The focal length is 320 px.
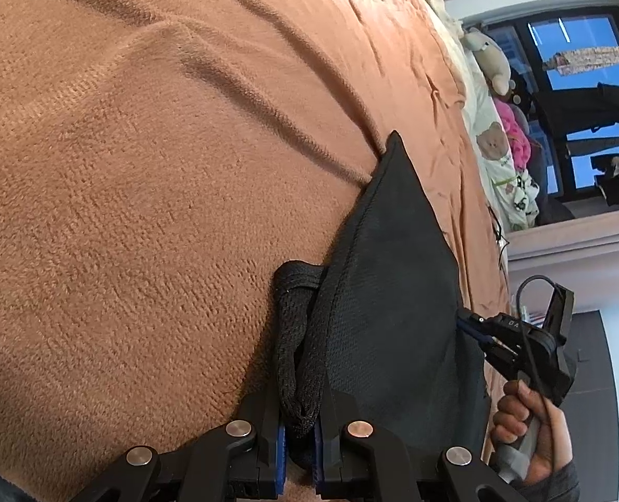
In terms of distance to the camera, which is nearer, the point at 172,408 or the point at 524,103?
the point at 172,408

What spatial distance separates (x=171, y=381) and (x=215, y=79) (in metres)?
0.12

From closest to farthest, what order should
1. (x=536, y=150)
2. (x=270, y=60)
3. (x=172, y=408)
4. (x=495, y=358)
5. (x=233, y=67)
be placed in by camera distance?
(x=172, y=408) → (x=233, y=67) → (x=270, y=60) → (x=495, y=358) → (x=536, y=150)

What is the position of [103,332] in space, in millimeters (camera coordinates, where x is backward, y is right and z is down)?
(-71, -55, 21)

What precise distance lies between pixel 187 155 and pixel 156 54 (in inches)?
1.75

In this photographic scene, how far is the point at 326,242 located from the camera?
0.545ft

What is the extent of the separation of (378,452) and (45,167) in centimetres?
11.3

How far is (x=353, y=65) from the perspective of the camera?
0.27m

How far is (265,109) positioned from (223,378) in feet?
0.40

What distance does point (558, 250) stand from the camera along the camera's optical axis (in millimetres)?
1387

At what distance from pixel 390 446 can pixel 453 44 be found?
3.616 ft

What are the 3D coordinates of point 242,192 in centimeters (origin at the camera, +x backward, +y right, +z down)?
(-12.5, -2.7, -2.4)

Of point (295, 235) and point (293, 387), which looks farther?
point (295, 235)

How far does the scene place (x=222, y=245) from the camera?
0.366 feet

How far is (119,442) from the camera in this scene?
6.5 centimetres

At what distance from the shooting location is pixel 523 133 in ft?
4.80

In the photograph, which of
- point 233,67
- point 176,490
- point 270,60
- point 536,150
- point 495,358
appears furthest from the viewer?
point 536,150

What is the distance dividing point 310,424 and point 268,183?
99mm

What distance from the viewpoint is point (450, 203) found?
503mm

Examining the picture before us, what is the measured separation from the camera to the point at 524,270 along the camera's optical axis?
157.7 cm

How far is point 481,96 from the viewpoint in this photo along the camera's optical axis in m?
1.29

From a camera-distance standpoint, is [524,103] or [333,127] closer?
[333,127]

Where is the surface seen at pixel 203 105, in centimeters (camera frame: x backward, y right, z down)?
(-11.5, -4.1, -6.0)
